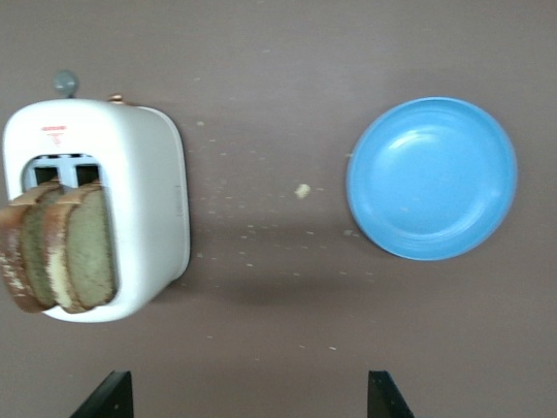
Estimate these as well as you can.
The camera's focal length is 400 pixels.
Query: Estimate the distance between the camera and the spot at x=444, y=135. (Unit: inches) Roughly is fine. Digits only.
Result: 19
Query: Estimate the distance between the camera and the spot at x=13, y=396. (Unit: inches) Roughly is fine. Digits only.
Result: 24
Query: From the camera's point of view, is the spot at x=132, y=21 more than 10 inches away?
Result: yes
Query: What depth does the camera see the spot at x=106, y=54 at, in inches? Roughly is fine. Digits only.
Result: 20
